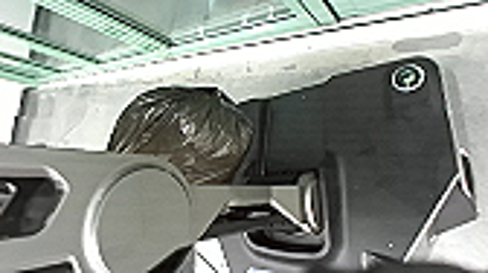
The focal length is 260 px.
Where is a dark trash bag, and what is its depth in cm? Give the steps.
Position in the image: (181, 123)
Edges: (129, 106), (243, 150)
Span in the image = sqrt((243 - 129)^2 + (150 - 106)^2) = 122 px
Real span: about 21.3 cm
Distance from the camera = focal length * real span / span in the image = 260 * 21.3 / 122 = 45.4 cm
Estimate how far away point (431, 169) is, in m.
0.46
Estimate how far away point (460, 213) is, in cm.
47.8
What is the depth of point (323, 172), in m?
0.56
